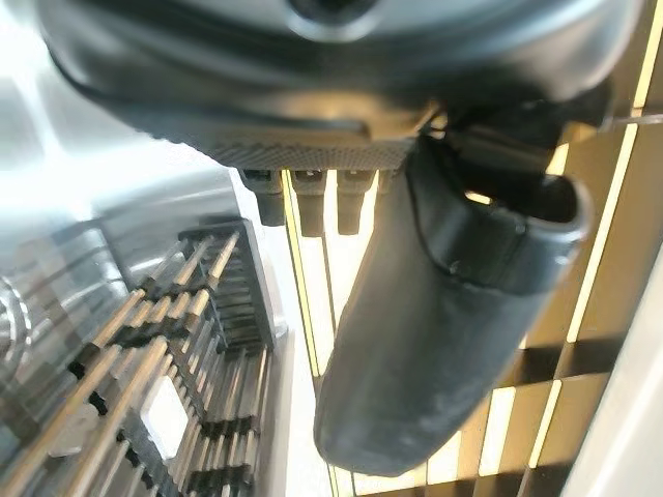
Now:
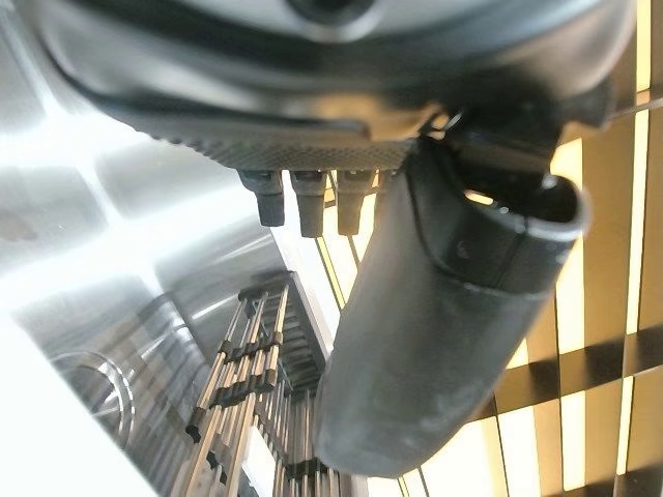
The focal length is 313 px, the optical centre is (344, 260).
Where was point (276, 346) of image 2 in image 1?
[205, 290]
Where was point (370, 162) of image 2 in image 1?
on the gripper
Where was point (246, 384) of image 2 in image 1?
[157, 326]
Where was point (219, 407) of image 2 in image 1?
[117, 347]
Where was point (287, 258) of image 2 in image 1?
[243, 205]
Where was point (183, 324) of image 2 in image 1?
[110, 258]
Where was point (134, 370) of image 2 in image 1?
[36, 295]
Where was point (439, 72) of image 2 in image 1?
on the gripper
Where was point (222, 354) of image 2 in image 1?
[140, 291]
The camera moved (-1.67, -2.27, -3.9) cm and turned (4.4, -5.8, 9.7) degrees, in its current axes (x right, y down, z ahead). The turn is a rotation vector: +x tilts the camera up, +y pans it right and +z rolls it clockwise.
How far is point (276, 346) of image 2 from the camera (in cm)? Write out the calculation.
Match in image 1: (205, 290)
Lens distortion: small
With the camera's turn undone = (205, 290) rotated by (-4.4, 5.8, -9.7) degrees = (249, 333)
Disparity in x = 249 - 276 = -27 px
Pixels from centre = 249 - 344 = -95 px
Depth = (focal length * move right - pixels from centre * move ahead) / disparity = (313 * (-1.67) - (-95) * (-3.9)) / (-27) = (-522.71 - 370.5) / (-27) = -893.21 / (-27) = 33.1 cm
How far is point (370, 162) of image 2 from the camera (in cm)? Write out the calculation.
Match in image 1: it moves with the camera, so can't triangulate
Estimated depth ~ 7.9 cm
